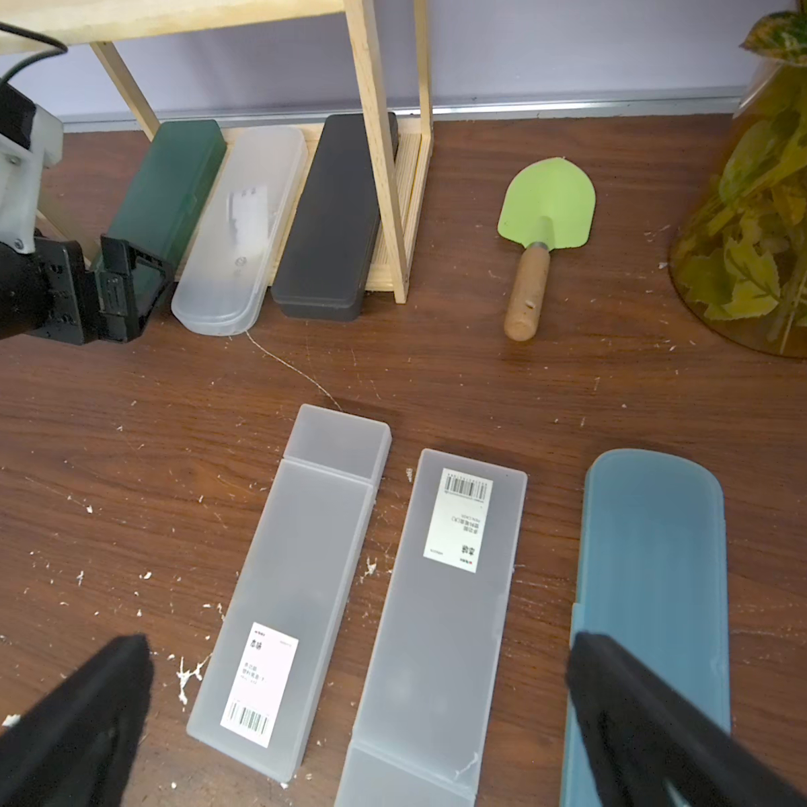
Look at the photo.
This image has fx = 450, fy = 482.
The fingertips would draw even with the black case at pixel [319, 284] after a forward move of 30 cm.
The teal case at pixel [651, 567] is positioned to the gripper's right.
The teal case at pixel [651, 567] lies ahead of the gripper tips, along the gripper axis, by 14 cm.
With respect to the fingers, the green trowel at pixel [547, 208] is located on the right.
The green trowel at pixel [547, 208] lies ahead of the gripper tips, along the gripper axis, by 36 cm.
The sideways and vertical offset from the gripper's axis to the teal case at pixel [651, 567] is 18 cm to the right and 11 cm down.
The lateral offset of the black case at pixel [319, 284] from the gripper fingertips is 2 cm to the left.
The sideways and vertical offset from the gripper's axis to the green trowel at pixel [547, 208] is 17 cm to the right and 5 cm up.
